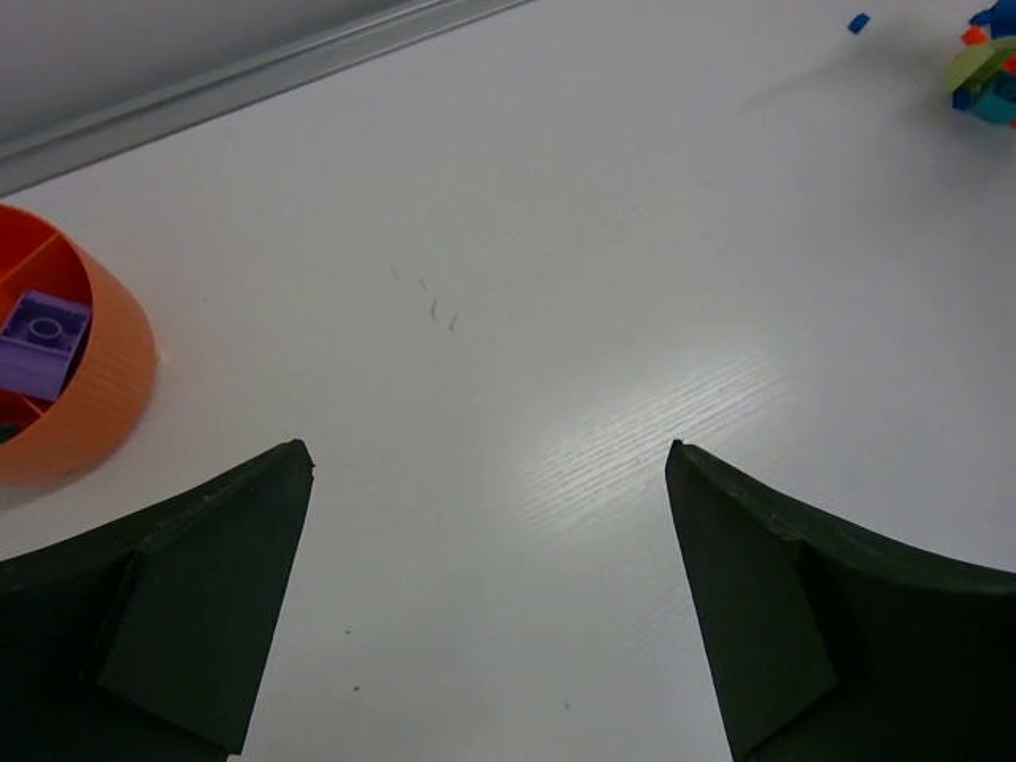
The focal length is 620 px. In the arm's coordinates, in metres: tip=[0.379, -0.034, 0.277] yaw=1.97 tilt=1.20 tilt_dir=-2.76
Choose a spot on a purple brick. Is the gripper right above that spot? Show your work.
Purple brick: at (43, 329)
Spot straight below the gripper: (482, 544)
Error right in the image ≈ -0.228 m
Error up in the image ≈ 0.100 m
Image right, in the arm's axes = (cos(yaw), sin(yaw)) = (cos(1.97), sin(1.97)) = (-0.389, 0.921)
Image up, in the arm's axes = (-sin(yaw), cos(yaw)) = (-0.921, -0.389)
Move = error right × image right + error up × image up = -0.228 × (-0.389, 0.921) + 0.100 × (-0.921, -0.389) = (-0.003, -0.249) m
Target = tip + move = (0.379, -0.034) + (-0.003, -0.249) = (0.376, -0.283) m
Length of the move = √((-0.003)² + (-0.249)²) = 0.249 m
Lined up (within 0.02 m)? 0.249 ≥ 0.02, so no
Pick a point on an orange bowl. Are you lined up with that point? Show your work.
Orange bowl: at (72, 432)
Spot straight below the gripper: (482, 544)
Error right in the image ≈ -0.225 m
Error up in the image ≈ 0.054 m
Image right, in the arm's axes = (cos(yaw), sin(yaw)) = (cos(1.97), sin(1.97)) = (-0.389, 0.921)
Image up, in the arm's axes = (-sin(yaw), cos(yaw)) = (-0.921, -0.389)
Move = error right × image right + error up × image up = -0.225 × (-0.389, 0.921) + 0.054 × (-0.921, -0.389) = (0.038, -0.228) m
Target = tip + move = (0.379, -0.034) + (0.038, -0.228) = (0.417, -0.262) m
Length of the move = √(0.038² + (-0.228)²) = 0.231 m
Lined up (within 0.02 m)? 0.231 ≥ 0.02, so no
